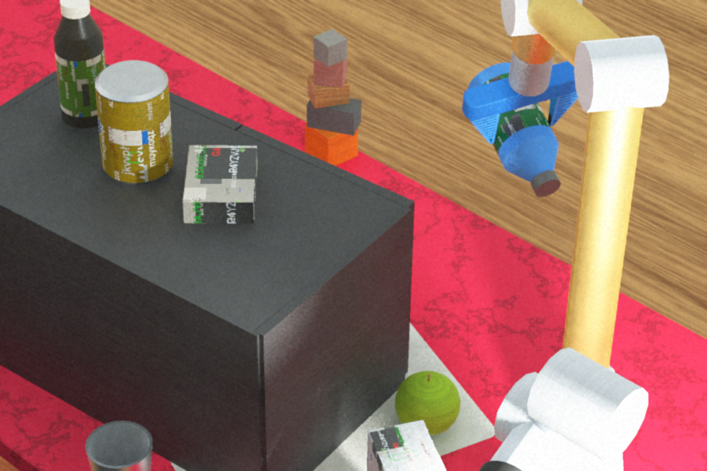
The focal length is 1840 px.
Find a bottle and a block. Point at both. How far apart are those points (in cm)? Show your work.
Bottle: pixel (523, 139), depth ≈ 198.5 cm
Block: pixel (330, 47), depth ≈ 224.2 cm
Offset in the image plane ≈ 24.6 cm
Depth offset = 224.2 - 198.5 = 25.7 cm
Straight-line distance = sqrt(offset in the image plane^2 + depth offset^2) = sqrt(24.6^2 + 25.7^2) = 35.6 cm
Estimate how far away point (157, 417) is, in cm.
190.7
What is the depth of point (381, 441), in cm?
174.2
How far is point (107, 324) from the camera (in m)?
1.875
